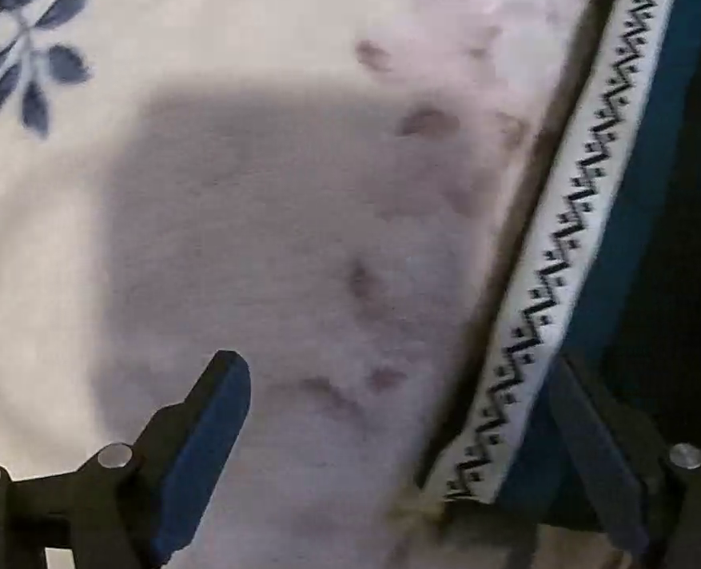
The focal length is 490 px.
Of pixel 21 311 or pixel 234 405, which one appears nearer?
pixel 234 405

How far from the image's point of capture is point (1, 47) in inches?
4.97

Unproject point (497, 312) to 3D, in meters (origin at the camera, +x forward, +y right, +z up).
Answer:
(0.174, 0.053, -0.011)

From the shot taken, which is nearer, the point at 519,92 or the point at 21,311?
the point at 21,311

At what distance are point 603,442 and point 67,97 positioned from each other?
6.99 inches

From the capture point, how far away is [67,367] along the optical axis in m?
0.144

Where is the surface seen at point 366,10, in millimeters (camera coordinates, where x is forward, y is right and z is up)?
(157, 4, 98)

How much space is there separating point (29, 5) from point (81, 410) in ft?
0.466

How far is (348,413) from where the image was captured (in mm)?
168

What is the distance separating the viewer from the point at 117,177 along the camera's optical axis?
0.143m

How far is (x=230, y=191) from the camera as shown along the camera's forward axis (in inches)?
5.95

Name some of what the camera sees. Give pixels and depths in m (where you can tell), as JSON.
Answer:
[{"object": "white woven strip", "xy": [578, 209], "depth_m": 0.154}, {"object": "folded garment", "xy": [658, 193]}]

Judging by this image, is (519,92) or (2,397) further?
(519,92)

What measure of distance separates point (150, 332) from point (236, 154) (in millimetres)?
63

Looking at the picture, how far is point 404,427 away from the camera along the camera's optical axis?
170mm

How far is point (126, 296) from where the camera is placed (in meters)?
0.146

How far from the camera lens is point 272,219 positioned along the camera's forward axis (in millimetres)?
155

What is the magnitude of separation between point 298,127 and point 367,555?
6.28 inches
